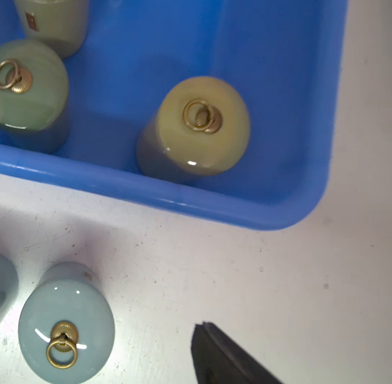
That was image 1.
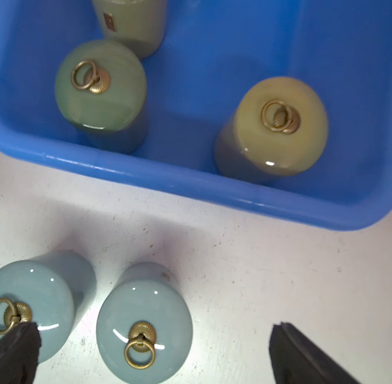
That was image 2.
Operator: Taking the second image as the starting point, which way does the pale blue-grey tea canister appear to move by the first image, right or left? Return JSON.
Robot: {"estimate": "left"}
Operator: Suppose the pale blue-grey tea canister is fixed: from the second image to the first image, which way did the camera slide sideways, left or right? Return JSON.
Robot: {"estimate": "right"}
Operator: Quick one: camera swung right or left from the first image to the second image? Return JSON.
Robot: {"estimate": "left"}
